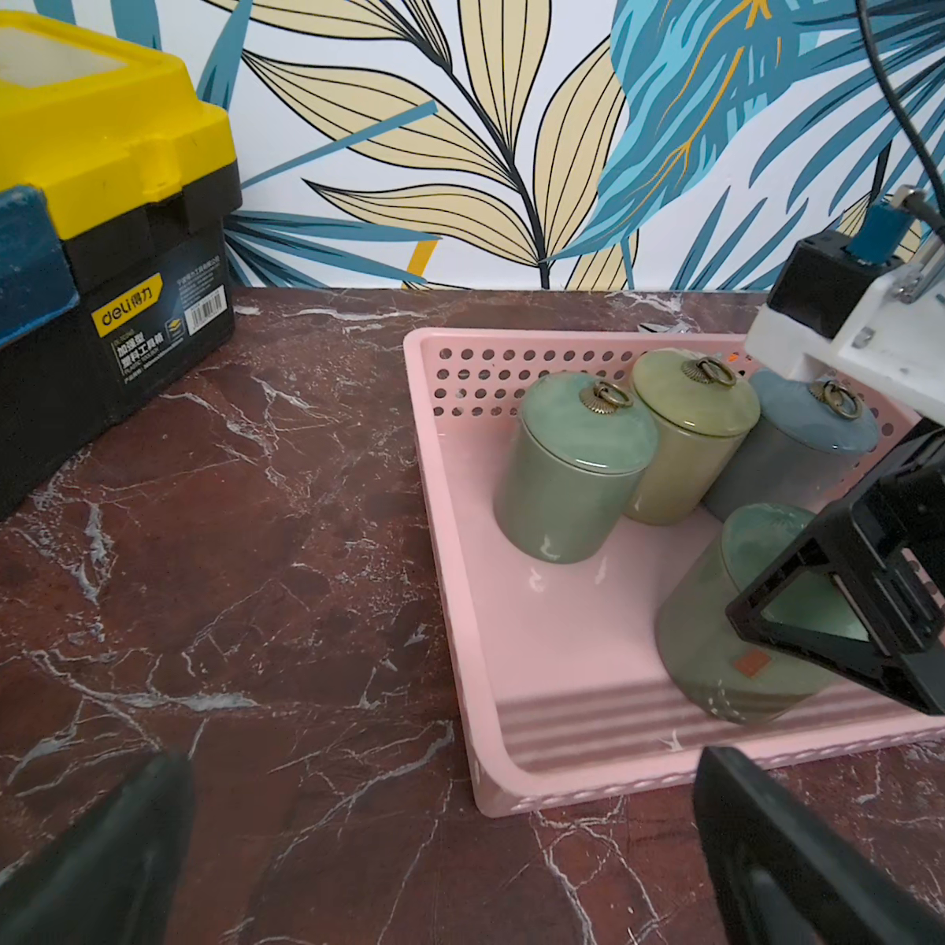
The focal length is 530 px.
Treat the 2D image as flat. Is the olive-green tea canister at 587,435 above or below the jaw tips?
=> above
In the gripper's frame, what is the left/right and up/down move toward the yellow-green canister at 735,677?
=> right 14.5cm, down 11.5cm
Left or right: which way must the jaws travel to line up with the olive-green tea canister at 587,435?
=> right
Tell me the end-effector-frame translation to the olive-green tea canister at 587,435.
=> right 7.8cm, down 2.5cm, forward 20.0cm
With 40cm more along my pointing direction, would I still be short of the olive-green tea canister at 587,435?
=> no
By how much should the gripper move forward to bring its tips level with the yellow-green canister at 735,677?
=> roughly 12.7cm
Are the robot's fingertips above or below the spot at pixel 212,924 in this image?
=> above
